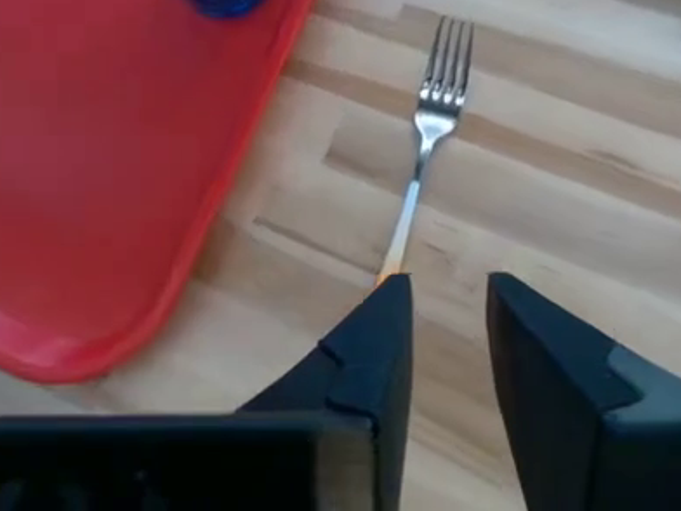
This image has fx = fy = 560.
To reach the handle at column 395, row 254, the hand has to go left.
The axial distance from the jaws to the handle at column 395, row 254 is 190 millimeters.
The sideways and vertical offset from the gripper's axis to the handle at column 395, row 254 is 15 millimeters left and 84 millimeters down.
